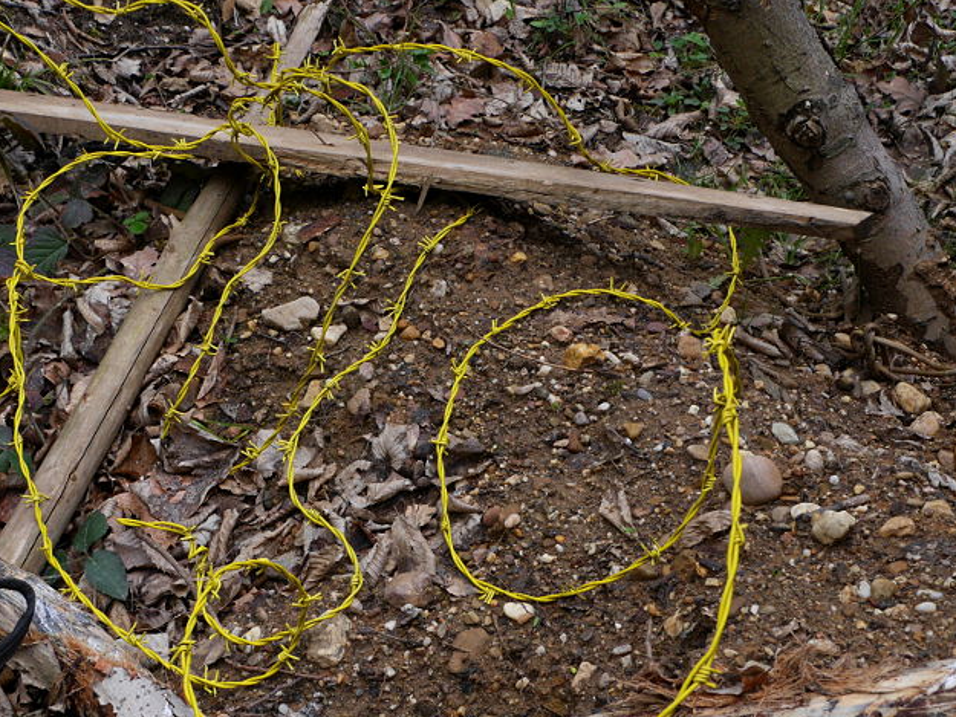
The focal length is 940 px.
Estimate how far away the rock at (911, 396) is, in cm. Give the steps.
Opposite edges: (895, 384), (923, 412)
Real size ≈ 11.5 cm
Size in pixels = √((923 - 895)² + (412 - 384)²) = 40 px
Depth = focal length × real size / size in pixels = 940 × 11.5 / 40 = 270.2 cm
